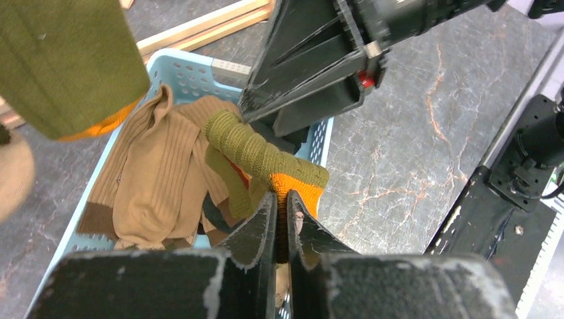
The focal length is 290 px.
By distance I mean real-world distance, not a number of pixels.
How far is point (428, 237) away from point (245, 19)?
15.70 inches

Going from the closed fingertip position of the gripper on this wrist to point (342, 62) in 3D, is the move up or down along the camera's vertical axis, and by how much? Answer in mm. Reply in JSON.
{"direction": "up", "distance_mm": 70}

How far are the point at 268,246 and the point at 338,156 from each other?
31.8 cm

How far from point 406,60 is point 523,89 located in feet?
0.667

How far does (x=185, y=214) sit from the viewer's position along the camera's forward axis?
12.54 inches

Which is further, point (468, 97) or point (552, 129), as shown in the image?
point (468, 97)

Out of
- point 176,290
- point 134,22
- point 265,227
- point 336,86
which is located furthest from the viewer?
point 134,22

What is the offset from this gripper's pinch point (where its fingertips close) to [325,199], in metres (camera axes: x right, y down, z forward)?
(0.051, 0.031, 0.215)

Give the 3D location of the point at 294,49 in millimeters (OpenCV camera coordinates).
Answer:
(5, -64, 165)

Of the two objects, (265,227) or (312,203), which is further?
(312,203)

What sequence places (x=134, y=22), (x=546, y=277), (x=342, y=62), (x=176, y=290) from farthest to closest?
(x=134, y=22) > (x=546, y=277) > (x=342, y=62) > (x=176, y=290)

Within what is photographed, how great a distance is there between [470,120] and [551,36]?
0.271 m

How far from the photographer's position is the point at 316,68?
162mm

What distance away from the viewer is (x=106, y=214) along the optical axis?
0.901ft

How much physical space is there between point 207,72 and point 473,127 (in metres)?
0.388

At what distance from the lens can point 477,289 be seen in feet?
0.101

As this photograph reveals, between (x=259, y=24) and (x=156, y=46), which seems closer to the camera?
(x=156, y=46)

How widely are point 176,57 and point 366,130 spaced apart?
262 mm

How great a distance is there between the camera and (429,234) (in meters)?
0.363

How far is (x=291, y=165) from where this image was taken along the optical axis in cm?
15.2

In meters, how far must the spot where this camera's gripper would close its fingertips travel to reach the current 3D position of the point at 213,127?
0.057

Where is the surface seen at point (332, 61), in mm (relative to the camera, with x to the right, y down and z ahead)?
(25, -55, 158)

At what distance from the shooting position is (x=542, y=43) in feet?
1.660

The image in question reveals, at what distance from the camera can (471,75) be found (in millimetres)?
462

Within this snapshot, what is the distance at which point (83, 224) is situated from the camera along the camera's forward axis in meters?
0.249

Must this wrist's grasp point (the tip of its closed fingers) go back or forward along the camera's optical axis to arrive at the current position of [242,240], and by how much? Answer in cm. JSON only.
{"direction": "back", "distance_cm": 6.6}

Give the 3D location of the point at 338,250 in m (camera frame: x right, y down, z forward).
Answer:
(0.013, 0.023, 0.074)
